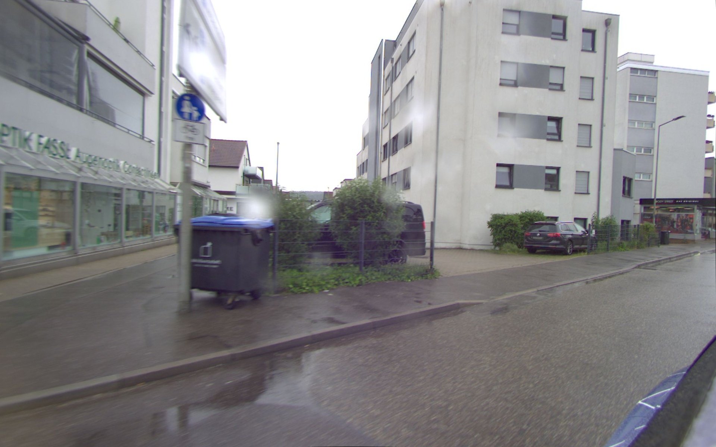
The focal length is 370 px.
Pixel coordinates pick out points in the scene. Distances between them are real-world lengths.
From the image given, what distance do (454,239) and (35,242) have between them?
18.8 metres

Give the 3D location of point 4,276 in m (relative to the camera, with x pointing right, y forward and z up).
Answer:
(-7.01, 7.45, -1.12)

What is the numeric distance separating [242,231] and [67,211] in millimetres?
12225

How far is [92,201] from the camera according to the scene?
14045 millimetres

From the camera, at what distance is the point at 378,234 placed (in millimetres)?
8732

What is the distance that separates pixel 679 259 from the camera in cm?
1578

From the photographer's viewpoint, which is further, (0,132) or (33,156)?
(33,156)

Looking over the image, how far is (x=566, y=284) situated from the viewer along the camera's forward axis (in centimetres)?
916

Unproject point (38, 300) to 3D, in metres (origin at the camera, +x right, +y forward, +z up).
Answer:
(-4.94, 5.81, -1.23)

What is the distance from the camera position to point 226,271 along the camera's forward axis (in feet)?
17.6

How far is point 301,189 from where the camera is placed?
8203 mm

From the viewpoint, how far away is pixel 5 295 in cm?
604

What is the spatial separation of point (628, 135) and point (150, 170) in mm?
46235

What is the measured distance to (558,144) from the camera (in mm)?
21522

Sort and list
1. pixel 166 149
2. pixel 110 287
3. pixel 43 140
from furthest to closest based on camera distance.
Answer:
pixel 166 149 → pixel 43 140 → pixel 110 287

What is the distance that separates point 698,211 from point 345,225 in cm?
3761

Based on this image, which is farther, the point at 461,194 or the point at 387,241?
the point at 461,194

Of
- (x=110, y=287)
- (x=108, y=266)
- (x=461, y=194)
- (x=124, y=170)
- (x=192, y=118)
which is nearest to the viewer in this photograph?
(x=192, y=118)

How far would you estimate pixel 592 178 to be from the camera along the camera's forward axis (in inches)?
908

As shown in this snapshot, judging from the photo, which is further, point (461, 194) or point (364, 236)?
point (461, 194)

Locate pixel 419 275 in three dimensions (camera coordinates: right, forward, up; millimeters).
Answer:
(1599, 8934, -1319)

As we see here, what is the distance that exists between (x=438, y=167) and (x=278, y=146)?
10.3 meters

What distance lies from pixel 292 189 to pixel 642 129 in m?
46.9
